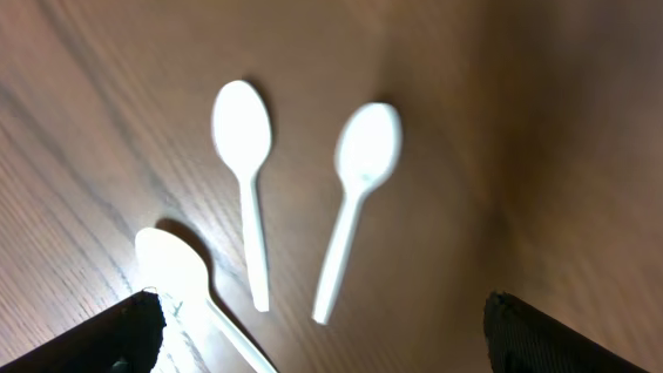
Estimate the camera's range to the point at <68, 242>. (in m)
0.281 meters

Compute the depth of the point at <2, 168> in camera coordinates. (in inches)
10.8 inches

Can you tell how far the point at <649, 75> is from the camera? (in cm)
29.0 centimeters

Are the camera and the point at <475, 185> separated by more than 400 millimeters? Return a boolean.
false

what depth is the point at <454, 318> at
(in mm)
299 millimeters

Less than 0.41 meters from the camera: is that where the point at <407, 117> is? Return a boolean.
true

